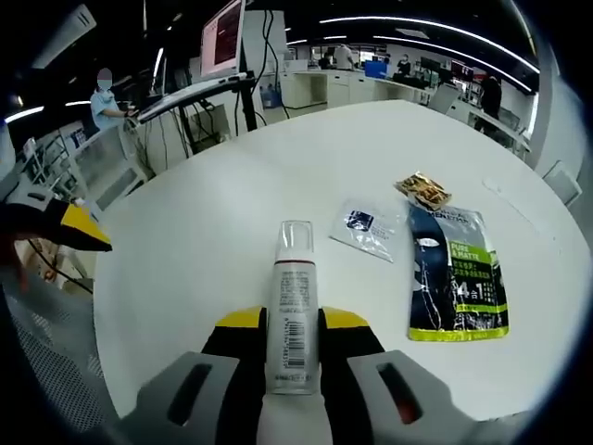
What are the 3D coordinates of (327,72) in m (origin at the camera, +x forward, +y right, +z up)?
(2.123, 0.472, 2.104)

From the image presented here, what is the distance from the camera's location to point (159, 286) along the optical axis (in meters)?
0.15

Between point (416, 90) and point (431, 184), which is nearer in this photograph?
point (431, 184)

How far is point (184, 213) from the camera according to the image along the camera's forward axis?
8.74 inches

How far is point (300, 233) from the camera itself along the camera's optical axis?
0.486 feet

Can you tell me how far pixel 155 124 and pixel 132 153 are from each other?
292 millimetres

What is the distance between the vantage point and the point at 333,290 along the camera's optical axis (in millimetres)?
141

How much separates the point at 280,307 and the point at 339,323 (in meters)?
0.03

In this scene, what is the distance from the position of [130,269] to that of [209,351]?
184 millimetres

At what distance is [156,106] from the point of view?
0.32 m

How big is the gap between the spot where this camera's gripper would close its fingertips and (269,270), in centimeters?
4.7

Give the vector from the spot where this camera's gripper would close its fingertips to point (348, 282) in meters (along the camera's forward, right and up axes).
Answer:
(0.017, 0.032, 0.009)

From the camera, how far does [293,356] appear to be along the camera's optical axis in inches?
3.18

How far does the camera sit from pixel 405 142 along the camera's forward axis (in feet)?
1.05

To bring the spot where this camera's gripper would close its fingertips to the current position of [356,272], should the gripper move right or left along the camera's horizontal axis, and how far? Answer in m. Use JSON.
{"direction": "right", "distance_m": 0.039}

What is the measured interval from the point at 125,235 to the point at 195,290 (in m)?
0.17

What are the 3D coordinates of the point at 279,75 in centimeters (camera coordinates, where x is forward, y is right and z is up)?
(277.5, -25.9, 263.7)

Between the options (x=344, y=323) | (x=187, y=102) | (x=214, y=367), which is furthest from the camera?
(x=187, y=102)

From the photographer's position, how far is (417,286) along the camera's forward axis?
5.10 inches

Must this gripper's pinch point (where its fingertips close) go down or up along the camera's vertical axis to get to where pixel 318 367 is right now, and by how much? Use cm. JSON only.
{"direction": "down", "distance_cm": 1.8}

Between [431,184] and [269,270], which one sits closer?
[269,270]

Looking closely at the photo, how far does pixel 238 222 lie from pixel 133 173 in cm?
140.5

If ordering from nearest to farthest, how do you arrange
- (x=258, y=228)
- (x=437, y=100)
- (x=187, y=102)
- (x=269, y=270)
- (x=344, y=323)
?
1. (x=344, y=323)
2. (x=269, y=270)
3. (x=258, y=228)
4. (x=187, y=102)
5. (x=437, y=100)

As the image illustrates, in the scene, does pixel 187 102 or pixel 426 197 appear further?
pixel 187 102

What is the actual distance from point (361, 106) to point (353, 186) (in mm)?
488

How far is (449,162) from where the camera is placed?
26.7 cm

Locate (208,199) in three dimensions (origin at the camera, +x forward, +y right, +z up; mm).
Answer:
(236, -110, 30)
